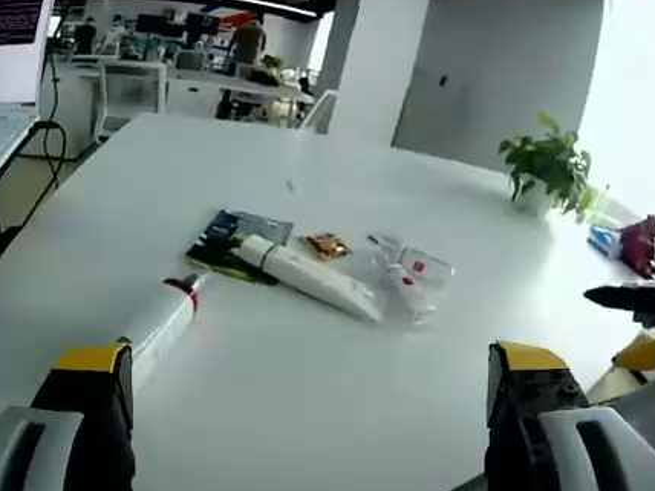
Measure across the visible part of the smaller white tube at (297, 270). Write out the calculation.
Real span ≈ 18.1 cm
Edges: (241, 244), (378, 309)
Span in pixels = √((378 − 241)² + (309 − 244)²) = 152 px
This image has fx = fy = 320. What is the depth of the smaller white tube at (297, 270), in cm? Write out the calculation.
Depth = focal length × real span ÷ span in pixels = 320 × 18.1 ÷ 152 = 38.1 cm
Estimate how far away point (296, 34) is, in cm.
545.4
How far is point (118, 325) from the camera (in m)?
0.253
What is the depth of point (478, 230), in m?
0.691
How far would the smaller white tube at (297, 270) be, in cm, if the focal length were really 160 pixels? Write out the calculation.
Depth = focal length × real span ÷ span in pixels = 160 × 18.1 ÷ 152 = 19.1 cm
